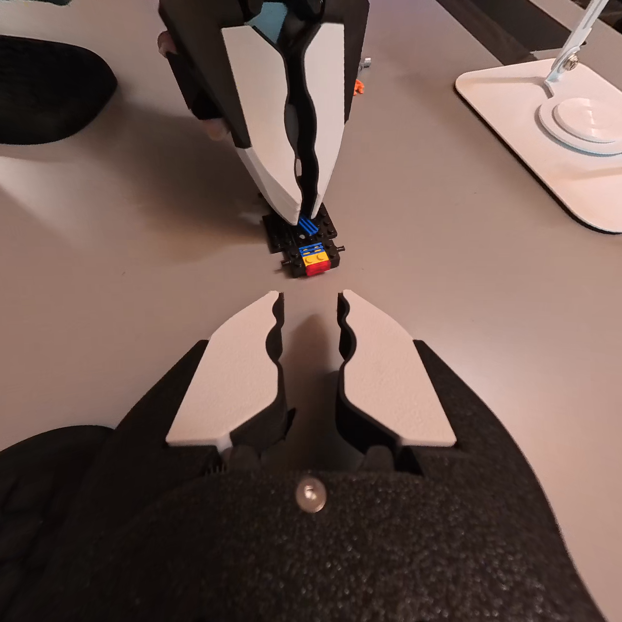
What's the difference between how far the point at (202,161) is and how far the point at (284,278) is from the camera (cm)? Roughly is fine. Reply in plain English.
Roughly 4 cm.
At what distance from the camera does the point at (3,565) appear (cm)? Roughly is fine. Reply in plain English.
Approximately 10 cm.
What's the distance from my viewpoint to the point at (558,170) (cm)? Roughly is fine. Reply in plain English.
Roughly 22 cm.
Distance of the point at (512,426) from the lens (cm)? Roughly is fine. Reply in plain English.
Somewhere near 14 cm.
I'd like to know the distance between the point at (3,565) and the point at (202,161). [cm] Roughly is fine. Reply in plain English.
Estimated: 26 cm.
